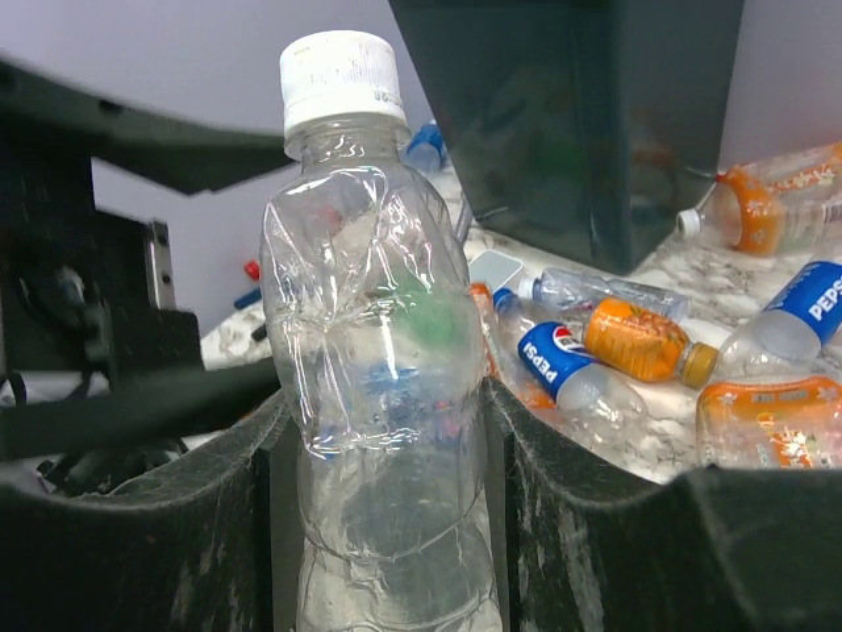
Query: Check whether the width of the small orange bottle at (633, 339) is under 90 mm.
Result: Yep
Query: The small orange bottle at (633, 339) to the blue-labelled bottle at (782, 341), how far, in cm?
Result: 11.8 cm
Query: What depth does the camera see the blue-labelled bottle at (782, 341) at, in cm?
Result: 42.9 cm
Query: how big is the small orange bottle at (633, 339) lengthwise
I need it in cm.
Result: 11.6 cm
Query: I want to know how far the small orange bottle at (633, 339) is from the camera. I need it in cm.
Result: 48.2 cm
